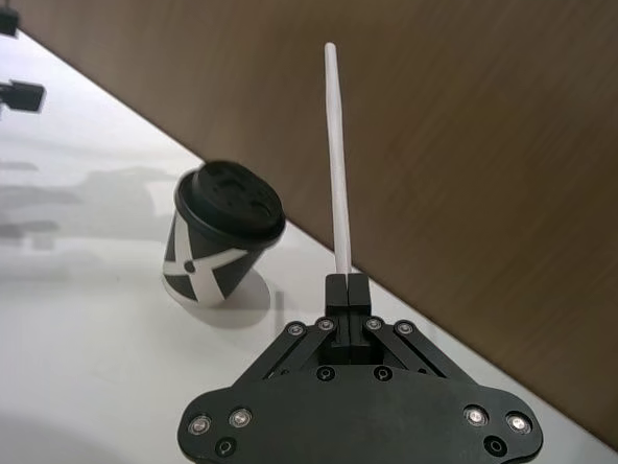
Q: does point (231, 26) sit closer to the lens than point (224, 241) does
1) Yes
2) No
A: 2
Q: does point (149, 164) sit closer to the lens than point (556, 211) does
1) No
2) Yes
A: 1
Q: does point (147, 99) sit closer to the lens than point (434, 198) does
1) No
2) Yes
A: 1
